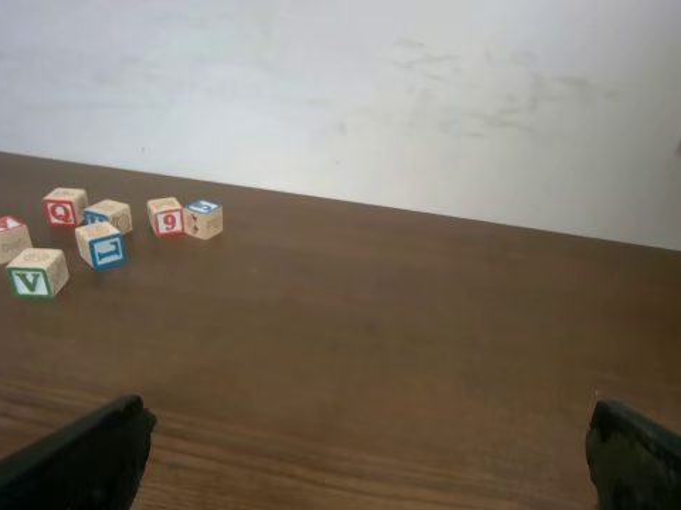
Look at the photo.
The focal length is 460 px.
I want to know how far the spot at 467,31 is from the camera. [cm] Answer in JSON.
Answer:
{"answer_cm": 51.4}
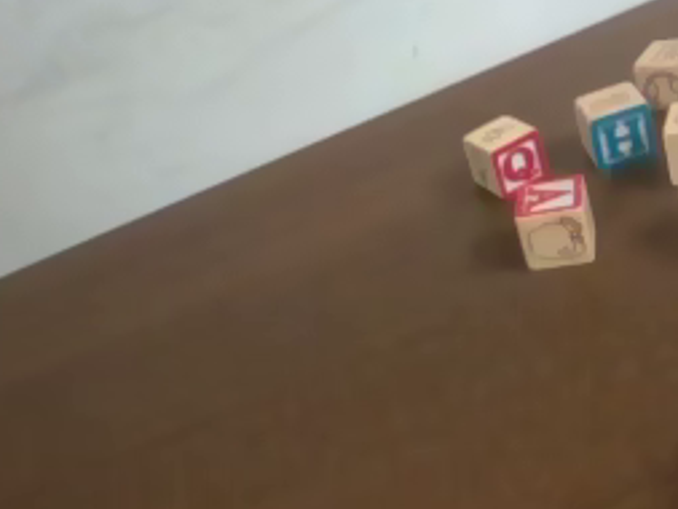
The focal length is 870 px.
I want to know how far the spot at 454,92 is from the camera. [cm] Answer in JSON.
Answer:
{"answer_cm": 62.0}
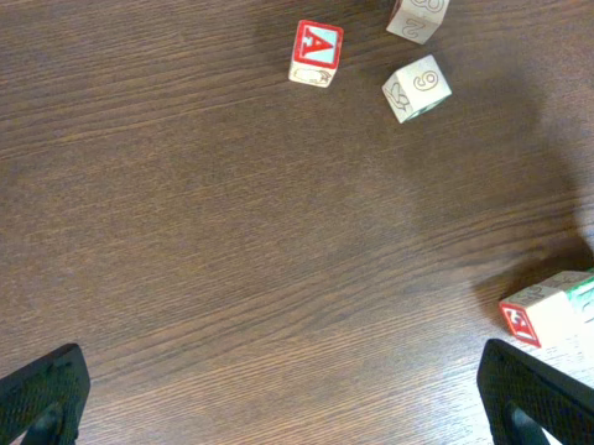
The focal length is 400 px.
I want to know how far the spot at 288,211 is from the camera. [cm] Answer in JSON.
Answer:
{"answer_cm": 28.6}
